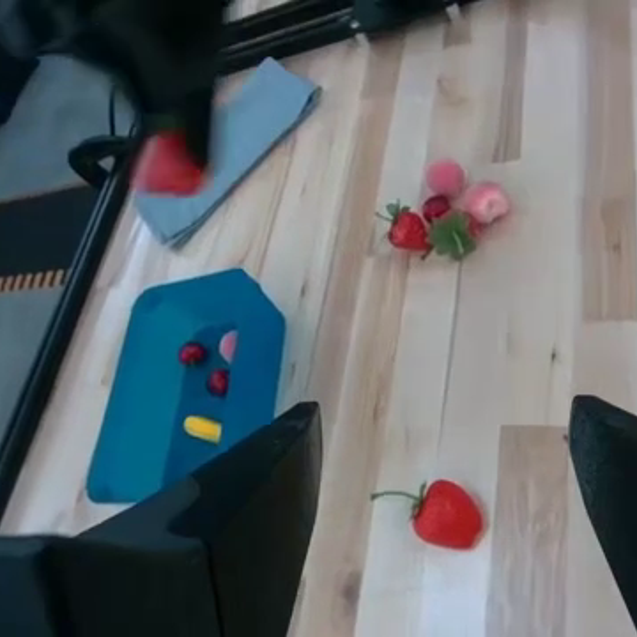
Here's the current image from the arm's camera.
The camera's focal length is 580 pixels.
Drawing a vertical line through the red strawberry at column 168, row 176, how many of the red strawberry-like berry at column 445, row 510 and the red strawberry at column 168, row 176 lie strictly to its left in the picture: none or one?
None.
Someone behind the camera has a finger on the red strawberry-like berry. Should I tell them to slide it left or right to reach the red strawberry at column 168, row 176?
Left.
